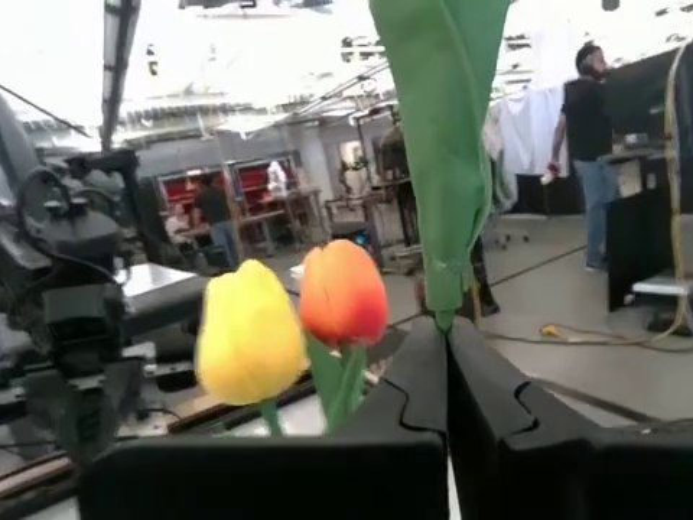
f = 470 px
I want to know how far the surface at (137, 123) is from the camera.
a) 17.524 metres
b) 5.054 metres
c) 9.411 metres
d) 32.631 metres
b)
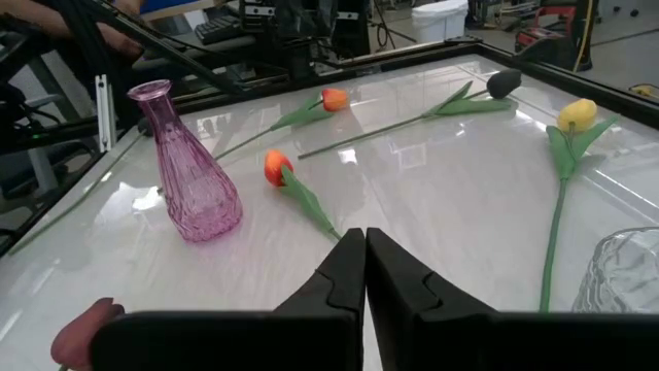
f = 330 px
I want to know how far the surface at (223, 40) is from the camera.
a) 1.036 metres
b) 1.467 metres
a)
